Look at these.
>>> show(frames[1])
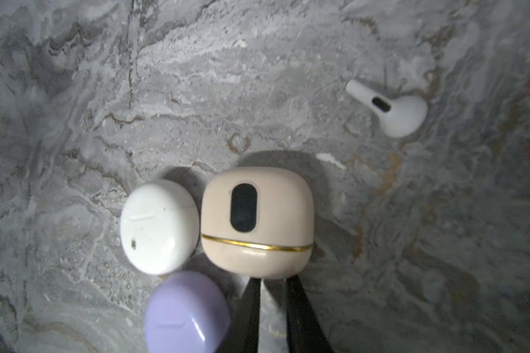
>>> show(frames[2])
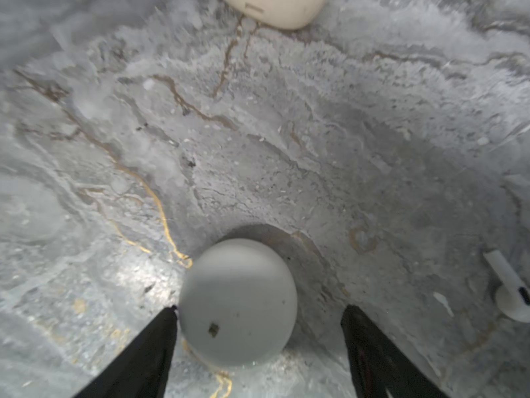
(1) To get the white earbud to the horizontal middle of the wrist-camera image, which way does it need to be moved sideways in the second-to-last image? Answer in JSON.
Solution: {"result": "left"}
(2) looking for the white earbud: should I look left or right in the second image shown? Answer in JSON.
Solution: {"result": "right"}
